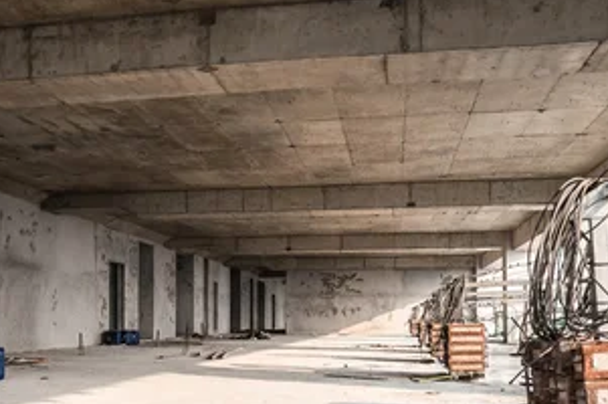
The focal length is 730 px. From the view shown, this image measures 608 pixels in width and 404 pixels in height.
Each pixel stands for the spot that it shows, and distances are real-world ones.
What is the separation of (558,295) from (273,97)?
7033mm

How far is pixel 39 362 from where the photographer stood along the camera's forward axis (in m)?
14.6

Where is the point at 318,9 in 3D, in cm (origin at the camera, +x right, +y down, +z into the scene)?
(12, -216, 868)

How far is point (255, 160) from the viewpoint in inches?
624

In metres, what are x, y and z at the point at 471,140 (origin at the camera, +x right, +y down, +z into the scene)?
(3.07, -1.11, 14.62)

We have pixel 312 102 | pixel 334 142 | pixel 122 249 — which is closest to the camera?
pixel 312 102

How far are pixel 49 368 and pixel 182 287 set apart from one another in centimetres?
1881

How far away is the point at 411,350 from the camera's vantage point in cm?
2373

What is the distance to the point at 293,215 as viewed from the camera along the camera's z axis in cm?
2051

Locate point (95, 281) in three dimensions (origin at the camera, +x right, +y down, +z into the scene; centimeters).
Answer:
(-667, 253, 2282)

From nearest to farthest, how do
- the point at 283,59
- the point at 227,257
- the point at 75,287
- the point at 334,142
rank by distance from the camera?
the point at 283,59 → the point at 334,142 → the point at 75,287 → the point at 227,257

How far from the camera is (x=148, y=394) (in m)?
9.54

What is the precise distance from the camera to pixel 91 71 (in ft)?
28.8

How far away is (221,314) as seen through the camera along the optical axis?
38.5 m

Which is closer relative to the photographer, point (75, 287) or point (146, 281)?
point (75, 287)

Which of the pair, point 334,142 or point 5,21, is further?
point 334,142

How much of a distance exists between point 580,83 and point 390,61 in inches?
156

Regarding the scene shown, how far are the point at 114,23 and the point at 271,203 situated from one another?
1070 cm

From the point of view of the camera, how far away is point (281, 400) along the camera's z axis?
9.34 m

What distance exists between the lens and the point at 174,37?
8.76 meters

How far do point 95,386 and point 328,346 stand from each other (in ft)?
52.6

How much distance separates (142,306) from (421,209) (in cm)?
1299

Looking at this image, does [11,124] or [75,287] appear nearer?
[11,124]
